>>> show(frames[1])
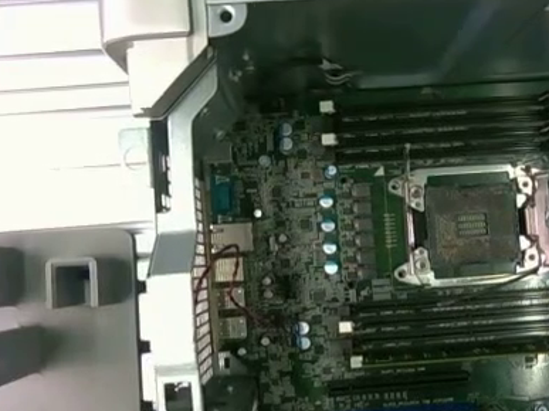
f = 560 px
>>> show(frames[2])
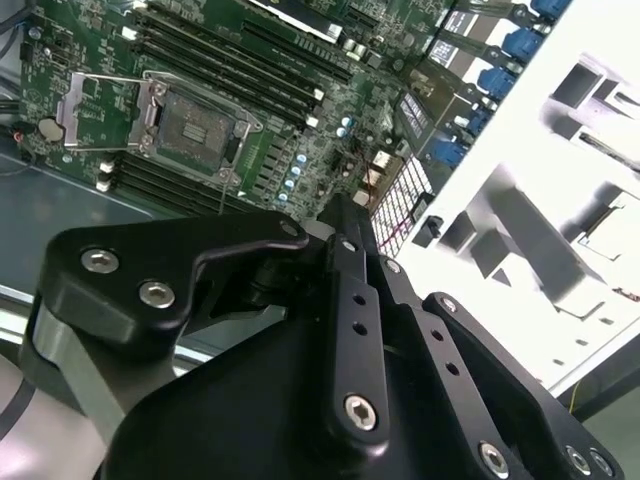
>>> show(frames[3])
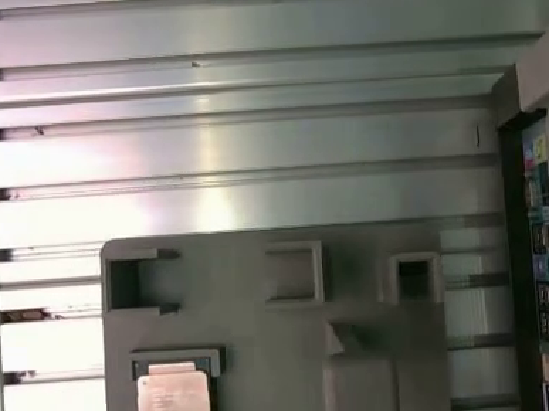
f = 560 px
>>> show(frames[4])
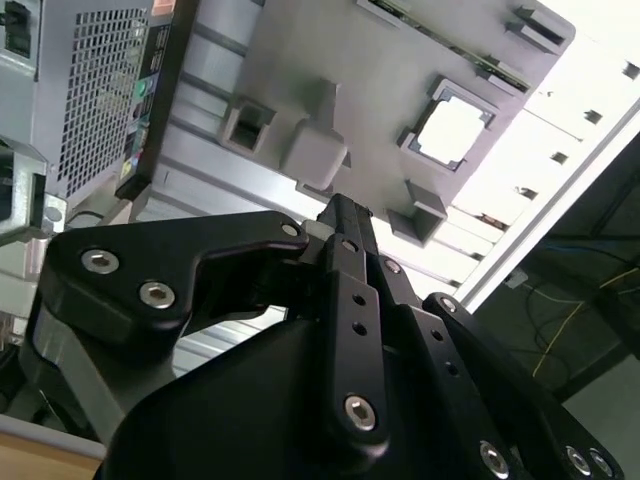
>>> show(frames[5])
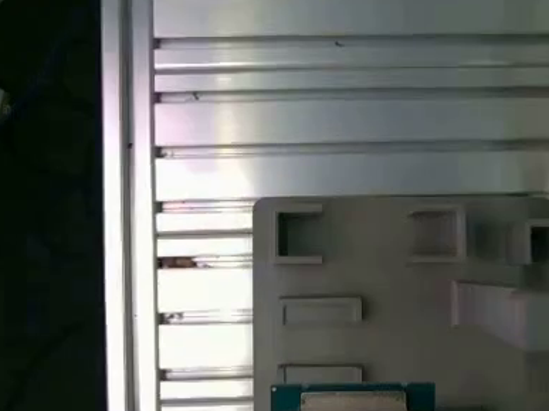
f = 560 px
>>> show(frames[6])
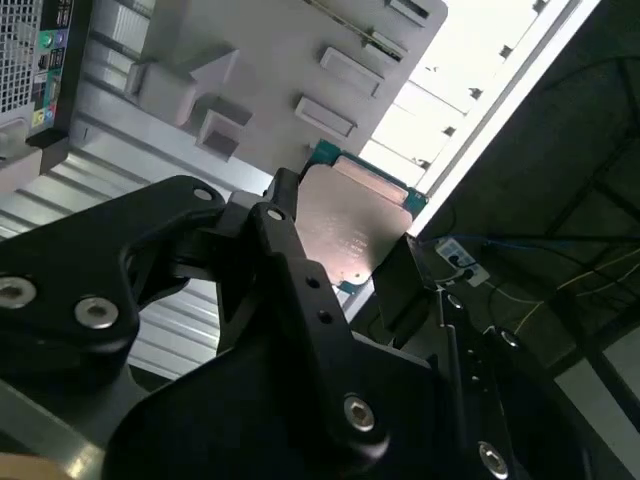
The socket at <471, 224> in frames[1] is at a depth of 14 inches.
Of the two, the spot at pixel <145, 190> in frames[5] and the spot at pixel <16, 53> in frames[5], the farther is the spot at pixel <16, 53> in frames[5].
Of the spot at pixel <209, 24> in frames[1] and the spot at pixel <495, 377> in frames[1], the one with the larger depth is the spot at pixel <495, 377> in frames[1].
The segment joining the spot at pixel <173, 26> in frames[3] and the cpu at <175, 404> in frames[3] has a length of 10 inches.
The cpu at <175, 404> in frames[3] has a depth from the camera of 13 inches.
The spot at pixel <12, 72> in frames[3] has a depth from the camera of 15 inches.
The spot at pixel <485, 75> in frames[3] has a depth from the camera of 14 inches.
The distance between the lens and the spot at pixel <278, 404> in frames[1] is 14 inches.
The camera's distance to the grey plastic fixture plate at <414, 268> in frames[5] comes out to 15 inches.
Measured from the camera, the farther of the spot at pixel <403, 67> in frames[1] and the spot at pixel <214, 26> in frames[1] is the spot at pixel <403, 67> in frames[1].
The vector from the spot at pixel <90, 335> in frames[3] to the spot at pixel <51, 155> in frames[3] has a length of 5 inches.
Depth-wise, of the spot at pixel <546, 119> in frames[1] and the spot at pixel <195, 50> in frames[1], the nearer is the spot at pixel <195, 50> in frames[1].
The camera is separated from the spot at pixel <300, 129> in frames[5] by 16 inches.
